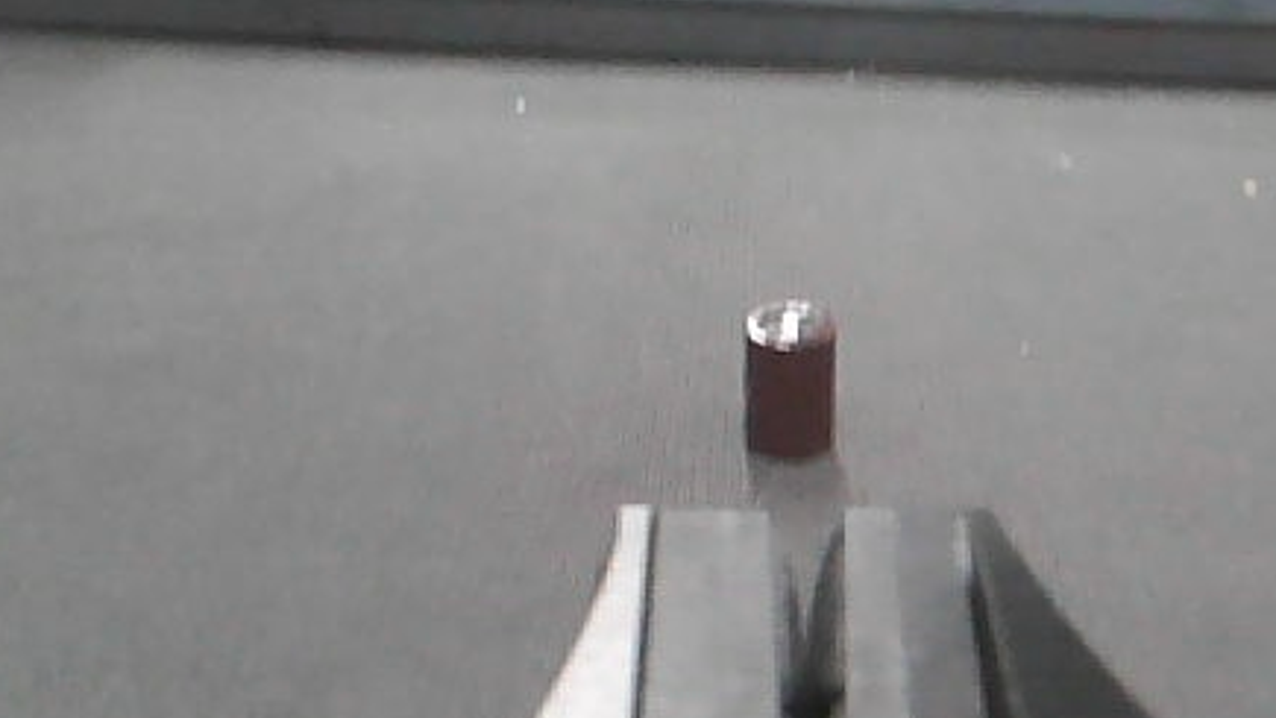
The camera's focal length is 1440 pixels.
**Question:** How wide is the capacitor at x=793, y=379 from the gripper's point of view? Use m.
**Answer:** About 0.028 m.

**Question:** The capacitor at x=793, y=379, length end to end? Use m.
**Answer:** Somewhere around 0.051 m.

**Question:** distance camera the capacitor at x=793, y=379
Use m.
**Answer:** It's roughly 0.452 m from the lens.

